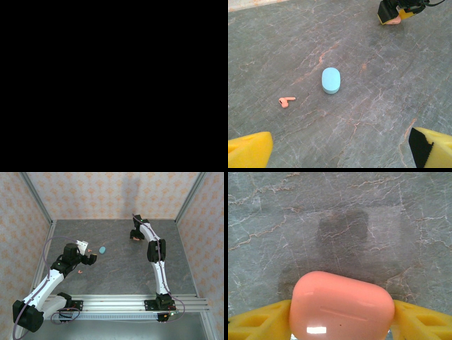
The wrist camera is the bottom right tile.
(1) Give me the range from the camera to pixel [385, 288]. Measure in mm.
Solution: 92 millimetres.
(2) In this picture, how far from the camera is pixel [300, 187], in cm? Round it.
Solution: 8 centimetres.
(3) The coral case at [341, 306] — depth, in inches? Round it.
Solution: 3 inches.
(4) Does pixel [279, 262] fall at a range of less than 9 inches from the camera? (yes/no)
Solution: Yes.
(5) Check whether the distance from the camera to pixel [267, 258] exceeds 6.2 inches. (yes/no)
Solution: No.
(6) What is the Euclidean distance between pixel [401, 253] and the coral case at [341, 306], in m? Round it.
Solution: 0.05 metres.
